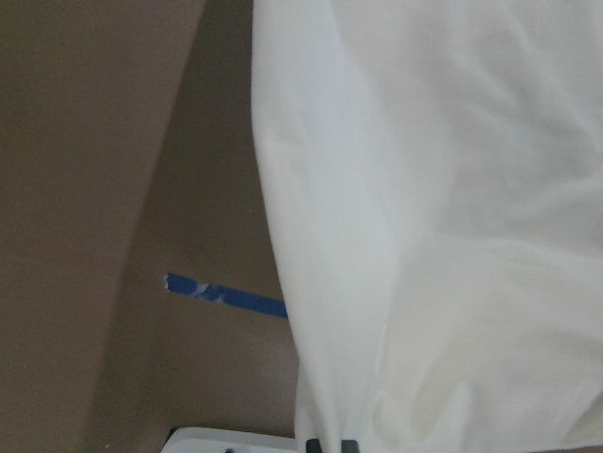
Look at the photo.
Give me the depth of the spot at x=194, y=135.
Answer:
About 25.3 centimeters.
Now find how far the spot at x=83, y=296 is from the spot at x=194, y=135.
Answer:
About 10.9 centimeters.
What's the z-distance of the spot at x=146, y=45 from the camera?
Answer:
About 24.1 centimeters.
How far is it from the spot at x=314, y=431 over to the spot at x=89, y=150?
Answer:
About 18.4 centimeters.
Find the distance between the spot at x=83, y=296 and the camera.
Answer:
About 24.5 centimeters.
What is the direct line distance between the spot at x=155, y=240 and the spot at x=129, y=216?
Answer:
About 2.0 centimeters.
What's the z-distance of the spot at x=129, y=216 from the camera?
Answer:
About 24.8 centimeters.
